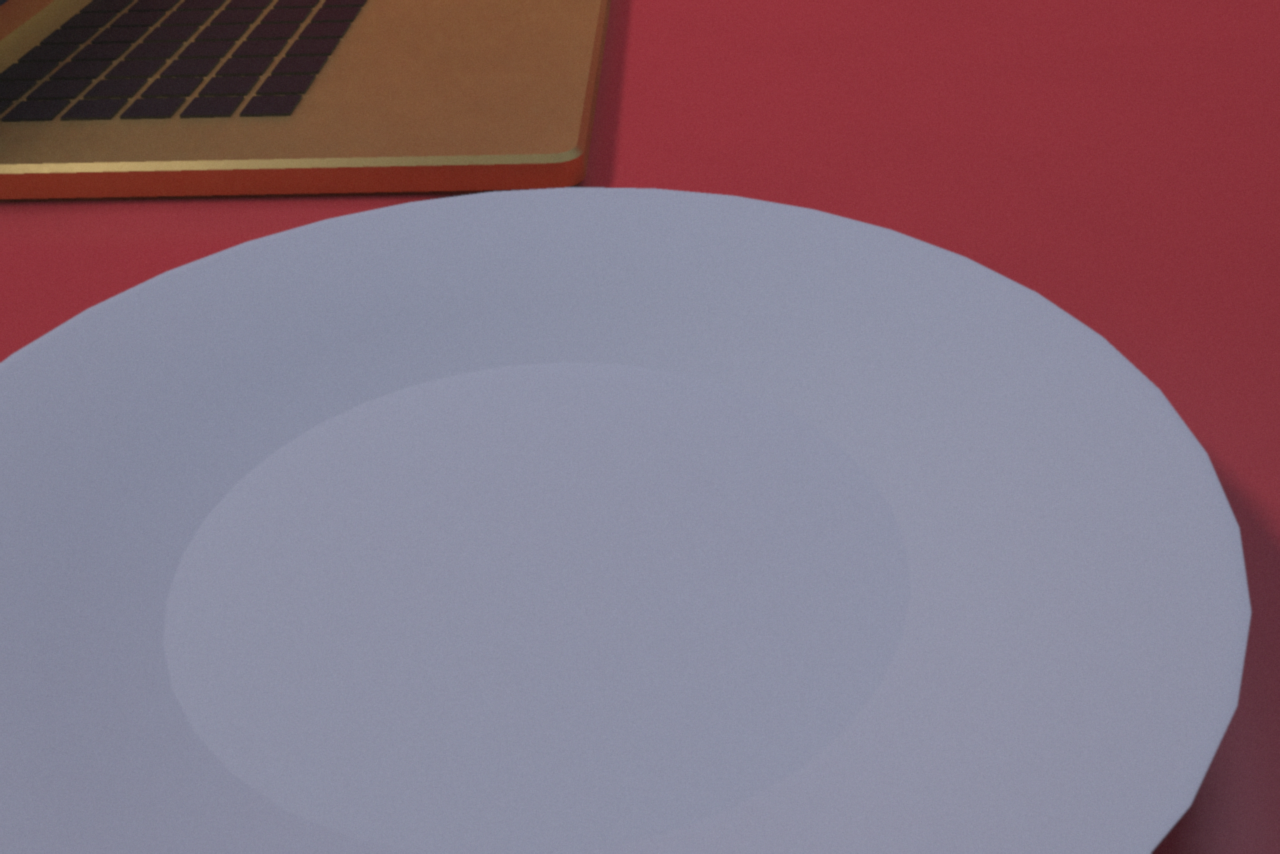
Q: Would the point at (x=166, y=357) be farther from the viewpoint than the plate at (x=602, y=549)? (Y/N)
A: Y
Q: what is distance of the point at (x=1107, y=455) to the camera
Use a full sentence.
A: The estimated depth of the point at (x=1107, y=455) from the camera is 23.2 cm.
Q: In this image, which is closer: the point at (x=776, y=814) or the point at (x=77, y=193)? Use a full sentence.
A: Of the point at (x=776, y=814) and the point at (x=77, y=193), nearest the camera position is the point at (x=776, y=814).
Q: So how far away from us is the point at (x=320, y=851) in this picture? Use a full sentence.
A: The camera is separated from the point at (x=320, y=851) by 18.4 cm.
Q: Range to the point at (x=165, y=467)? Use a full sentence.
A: Looking through the camera, the point at (x=165, y=467) is about 25.7 cm away.
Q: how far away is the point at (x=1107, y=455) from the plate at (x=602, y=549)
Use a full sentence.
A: The point at (x=1107, y=455) lies at a distance from the plate at (x=602, y=549) of about 9.3 cm.
